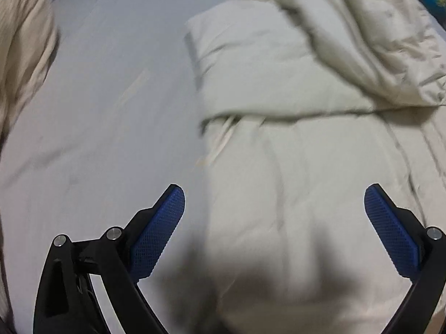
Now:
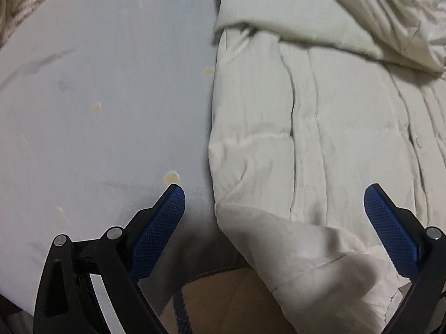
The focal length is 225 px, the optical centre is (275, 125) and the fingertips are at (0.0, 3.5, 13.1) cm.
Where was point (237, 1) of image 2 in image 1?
[215, 90]
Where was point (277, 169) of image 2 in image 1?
[269, 263]
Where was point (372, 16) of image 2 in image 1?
[355, 72]
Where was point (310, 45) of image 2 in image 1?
[295, 120]
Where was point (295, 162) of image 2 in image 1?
[287, 253]
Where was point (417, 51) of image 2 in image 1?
[408, 98]
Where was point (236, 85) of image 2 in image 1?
[223, 186]
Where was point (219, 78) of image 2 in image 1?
[207, 182]
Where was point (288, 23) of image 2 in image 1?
[268, 104]
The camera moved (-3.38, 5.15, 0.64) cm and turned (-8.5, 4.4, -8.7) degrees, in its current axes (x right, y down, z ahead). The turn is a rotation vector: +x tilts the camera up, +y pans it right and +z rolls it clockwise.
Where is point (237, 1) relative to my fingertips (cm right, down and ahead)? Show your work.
In image 1: (215, 90)
Lens distortion: too large to triangulate
Depth ≈ 21.2 cm
Right of the camera ≈ -4.0 cm
Down from the camera ≈ -13.2 cm
Offset = (right, down, depth) - fingertips = (-4.0, -13.2, 21.2) - (0.0, 3.5, 13.1) = (-4.0, -16.7, 8.1) cm
Would the fingertips close on that exact spot? no
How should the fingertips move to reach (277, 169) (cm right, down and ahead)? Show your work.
In image 1: (269, 263)
Lens distortion: too large to triangulate
Depth ≈ 17.7 cm
Right of the camera = (x - centre x) × depth / focal length = (277 - 275) × 17.7 / 225 = 0.2 cm
Down from the camera = (y - centre y) × depth / focal length = (169 - 125) × 17.7 / 225 = 3.5 cm
Offset = (right, down, depth) - fingertips = (0.2, 3.5, 17.7) - (0.0, 3.5, 13.1) = (0.2, 0.0, 4.6) cm
Would the fingertips close on that exact spot? no
